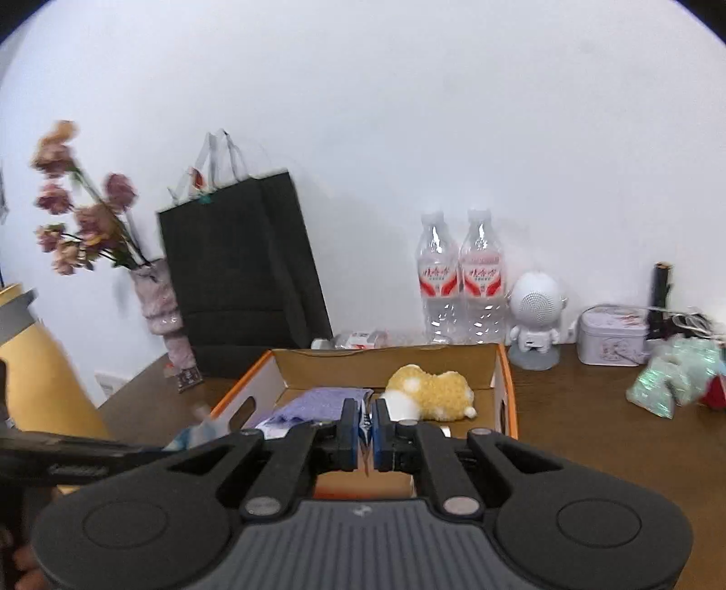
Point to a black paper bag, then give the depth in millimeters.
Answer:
[245, 281], 476 millimeters

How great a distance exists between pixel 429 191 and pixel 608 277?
0.301m

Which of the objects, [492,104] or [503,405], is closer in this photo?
[503,405]

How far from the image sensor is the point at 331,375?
1.526 feet

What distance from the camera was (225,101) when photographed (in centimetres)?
45.5

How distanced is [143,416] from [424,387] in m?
0.489

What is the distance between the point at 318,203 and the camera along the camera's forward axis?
0.502 m

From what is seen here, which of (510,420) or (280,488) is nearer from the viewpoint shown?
(280,488)

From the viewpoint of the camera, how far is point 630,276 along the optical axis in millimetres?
395

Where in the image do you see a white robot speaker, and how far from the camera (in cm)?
(535, 313), 40.7 cm

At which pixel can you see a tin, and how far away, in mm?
(613, 336), 376 mm

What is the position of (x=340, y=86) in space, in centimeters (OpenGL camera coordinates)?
(-3.7, 34.6, -40.4)

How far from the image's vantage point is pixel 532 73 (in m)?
0.315

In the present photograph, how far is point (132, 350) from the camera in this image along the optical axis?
0.870 m

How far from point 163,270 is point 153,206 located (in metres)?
0.191

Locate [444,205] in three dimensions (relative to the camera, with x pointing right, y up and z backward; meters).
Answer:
(0.111, 0.167, -0.448)

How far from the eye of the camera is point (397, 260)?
1.671 ft

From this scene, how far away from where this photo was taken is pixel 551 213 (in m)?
0.403

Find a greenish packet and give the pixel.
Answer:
[653,386]

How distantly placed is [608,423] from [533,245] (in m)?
0.264

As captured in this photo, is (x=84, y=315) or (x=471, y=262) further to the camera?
(x=84, y=315)
